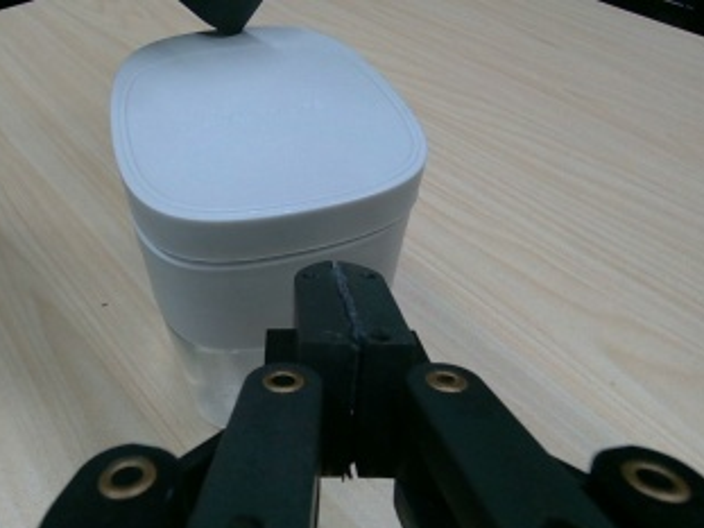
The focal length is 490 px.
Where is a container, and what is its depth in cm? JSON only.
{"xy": [270, 141], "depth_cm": 12.0}
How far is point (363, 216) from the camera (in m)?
0.113
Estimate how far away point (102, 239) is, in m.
0.252
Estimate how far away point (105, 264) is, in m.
0.242
